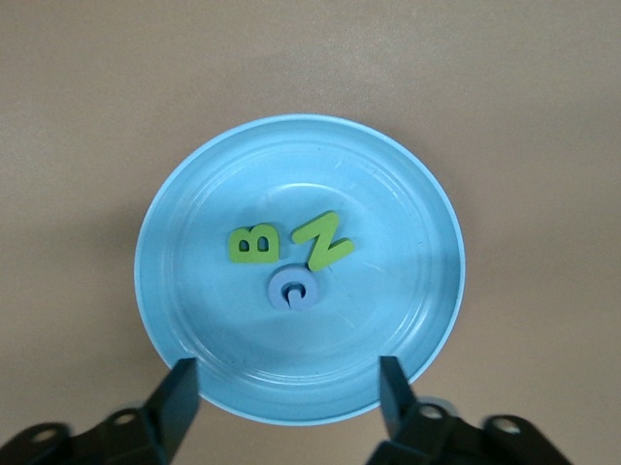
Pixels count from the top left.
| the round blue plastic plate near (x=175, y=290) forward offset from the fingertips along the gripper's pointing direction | 7.3 centimetres |
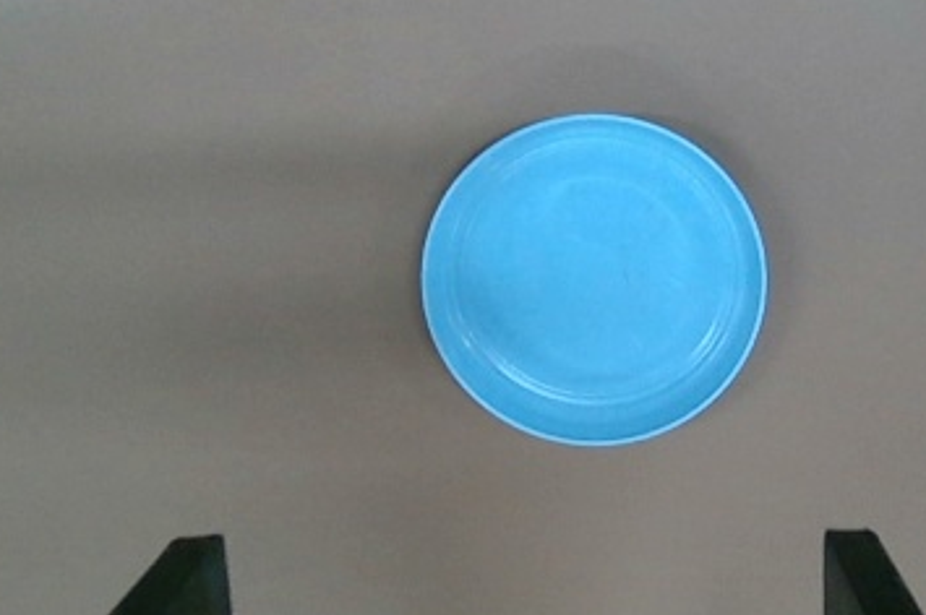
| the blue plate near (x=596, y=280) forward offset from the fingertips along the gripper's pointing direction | 42.9 centimetres |
